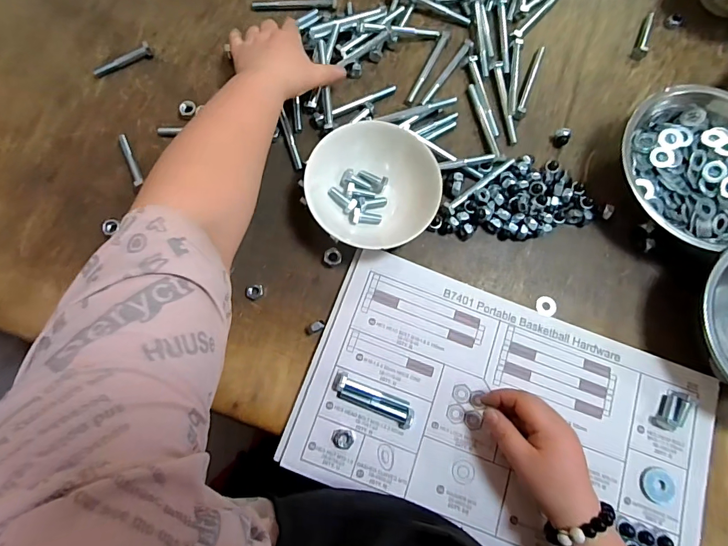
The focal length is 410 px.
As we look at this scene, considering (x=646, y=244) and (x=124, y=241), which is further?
(x=646, y=244)

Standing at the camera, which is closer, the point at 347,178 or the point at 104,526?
the point at 104,526

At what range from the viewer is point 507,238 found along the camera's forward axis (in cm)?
45.3

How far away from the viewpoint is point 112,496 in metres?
0.153

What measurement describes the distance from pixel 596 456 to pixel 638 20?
1.773ft

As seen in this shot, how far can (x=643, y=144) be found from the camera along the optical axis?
1.501 ft

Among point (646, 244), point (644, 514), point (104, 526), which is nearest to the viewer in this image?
point (104, 526)

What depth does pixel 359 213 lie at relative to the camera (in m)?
0.430

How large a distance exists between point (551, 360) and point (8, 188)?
0.602 metres

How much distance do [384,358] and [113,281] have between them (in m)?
0.254

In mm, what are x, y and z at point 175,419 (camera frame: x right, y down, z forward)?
(-90, 69, 197)

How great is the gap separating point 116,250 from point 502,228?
1.182 feet

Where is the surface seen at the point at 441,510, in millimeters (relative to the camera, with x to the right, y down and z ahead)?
(70, 214, 383)

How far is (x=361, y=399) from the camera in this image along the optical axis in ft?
1.280

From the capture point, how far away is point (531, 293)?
44.1cm

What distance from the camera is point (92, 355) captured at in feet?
0.633

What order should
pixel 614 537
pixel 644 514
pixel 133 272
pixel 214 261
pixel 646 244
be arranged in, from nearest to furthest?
pixel 133 272 < pixel 214 261 < pixel 614 537 < pixel 644 514 < pixel 646 244

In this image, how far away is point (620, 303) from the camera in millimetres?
448

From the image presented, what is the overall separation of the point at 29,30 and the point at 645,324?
801 millimetres

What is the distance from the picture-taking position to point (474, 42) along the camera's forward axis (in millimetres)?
497

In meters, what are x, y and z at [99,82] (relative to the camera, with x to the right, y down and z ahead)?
(-0.313, -0.226, 0.467)

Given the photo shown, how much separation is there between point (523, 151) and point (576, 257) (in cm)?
13.6

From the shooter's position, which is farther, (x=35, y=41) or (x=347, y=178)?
(x=35, y=41)
